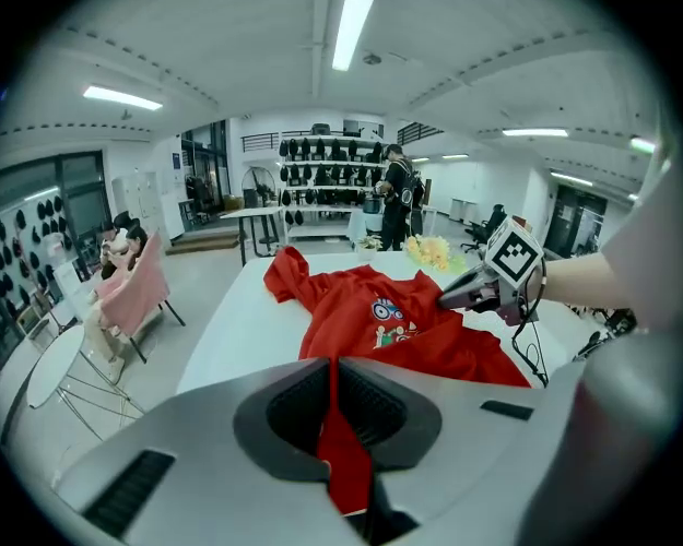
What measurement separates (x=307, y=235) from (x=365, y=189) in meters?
1.351

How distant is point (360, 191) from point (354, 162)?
1.786 ft

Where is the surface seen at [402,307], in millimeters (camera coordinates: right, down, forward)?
(124, 69, 319)

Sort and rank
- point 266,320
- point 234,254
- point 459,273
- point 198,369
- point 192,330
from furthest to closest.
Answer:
point 234,254, point 192,330, point 459,273, point 266,320, point 198,369

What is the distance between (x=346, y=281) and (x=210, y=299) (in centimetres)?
189.6

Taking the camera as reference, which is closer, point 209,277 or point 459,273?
point 459,273

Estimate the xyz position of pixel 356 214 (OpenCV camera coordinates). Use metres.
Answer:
(0.233, -0.884, 2.409)

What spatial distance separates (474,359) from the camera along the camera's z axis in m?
0.202

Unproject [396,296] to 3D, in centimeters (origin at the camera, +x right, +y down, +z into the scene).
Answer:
(11.7, 5.0, 34.2)

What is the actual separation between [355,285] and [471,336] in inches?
9.93

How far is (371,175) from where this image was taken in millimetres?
2740

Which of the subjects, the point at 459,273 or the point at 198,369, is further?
the point at 459,273

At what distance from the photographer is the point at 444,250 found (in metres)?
0.523

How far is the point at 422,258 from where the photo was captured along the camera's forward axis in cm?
53.6

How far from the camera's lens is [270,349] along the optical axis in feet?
0.818

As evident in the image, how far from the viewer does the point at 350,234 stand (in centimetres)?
270.0

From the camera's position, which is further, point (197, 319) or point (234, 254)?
point (234, 254)

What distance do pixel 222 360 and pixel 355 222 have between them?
2.439 m

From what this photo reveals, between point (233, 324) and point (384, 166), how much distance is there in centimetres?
315.8

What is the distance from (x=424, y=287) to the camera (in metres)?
0.340

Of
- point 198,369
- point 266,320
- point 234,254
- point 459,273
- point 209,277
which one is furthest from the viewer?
point 234,254

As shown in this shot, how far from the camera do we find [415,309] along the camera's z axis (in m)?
0.307

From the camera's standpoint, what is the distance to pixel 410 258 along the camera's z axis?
0.579 m
